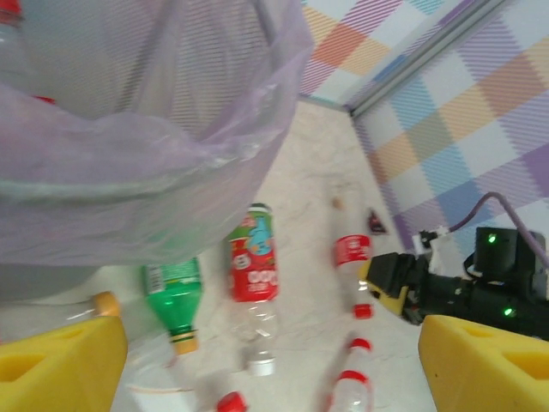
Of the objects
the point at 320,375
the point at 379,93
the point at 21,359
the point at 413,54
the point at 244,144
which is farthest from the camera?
the point at 379,93

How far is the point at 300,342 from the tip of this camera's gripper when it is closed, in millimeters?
410

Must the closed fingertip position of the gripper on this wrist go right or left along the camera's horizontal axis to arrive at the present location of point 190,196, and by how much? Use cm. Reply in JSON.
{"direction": "left", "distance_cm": 3.0}

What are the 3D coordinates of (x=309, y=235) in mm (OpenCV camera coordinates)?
(67, 48, 572)

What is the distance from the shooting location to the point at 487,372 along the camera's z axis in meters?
0.066

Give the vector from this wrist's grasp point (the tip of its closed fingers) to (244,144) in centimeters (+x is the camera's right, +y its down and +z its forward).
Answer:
(-1.1, -6.0, 4.1)

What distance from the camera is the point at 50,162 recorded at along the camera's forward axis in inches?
3.98

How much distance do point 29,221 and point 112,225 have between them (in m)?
0.025

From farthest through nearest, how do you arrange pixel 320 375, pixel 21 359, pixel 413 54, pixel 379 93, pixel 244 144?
pixel 379 93, pixel 413 54, pixel 320 375, pixel 244 144, pixel 21 359

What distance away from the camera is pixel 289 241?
1.767 feet

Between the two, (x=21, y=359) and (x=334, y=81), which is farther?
(x=334, y=81)

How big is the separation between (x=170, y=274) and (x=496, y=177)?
0.646 m

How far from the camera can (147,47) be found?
294 mm

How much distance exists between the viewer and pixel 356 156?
774 millimetres

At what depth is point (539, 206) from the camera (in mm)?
607

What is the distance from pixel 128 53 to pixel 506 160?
682 millimetres

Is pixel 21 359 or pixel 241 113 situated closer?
pixel 21 359

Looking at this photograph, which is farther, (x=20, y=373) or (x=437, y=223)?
(x=437, y=223)

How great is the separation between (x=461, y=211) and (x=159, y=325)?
2.096 ft

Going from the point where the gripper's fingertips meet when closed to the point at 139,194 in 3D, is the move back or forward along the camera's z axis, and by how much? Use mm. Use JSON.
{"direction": "forward", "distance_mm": 19}

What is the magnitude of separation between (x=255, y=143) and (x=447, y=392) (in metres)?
0.102

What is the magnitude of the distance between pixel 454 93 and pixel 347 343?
1.861ft

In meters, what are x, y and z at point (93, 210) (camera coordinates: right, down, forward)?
(-0.056, 0.001, 0.106)

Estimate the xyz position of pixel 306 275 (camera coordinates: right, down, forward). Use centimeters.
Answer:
(5.8, 10.8, 52.9)

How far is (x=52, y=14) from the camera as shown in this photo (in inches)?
10.34

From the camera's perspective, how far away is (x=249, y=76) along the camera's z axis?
221mm

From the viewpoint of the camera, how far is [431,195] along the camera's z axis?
0.760m
